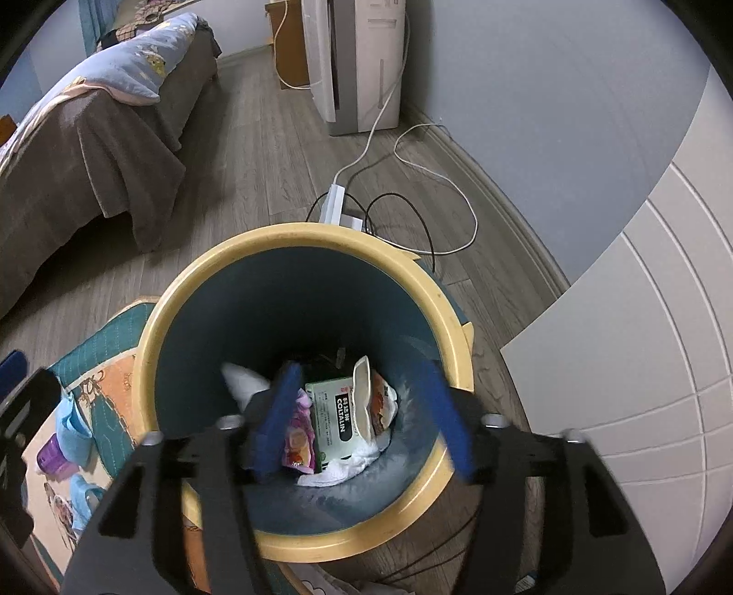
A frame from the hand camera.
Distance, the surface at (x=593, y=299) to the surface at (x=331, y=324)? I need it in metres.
Around 0.304 m
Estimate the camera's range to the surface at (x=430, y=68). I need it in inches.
Around 22.4 in
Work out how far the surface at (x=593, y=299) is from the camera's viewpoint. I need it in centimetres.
Around 22.4 cm
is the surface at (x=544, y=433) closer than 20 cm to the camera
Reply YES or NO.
NO
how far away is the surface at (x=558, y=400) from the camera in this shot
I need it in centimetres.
Around 30.1 cm
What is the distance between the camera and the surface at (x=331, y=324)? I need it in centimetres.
Around 34.0 cm
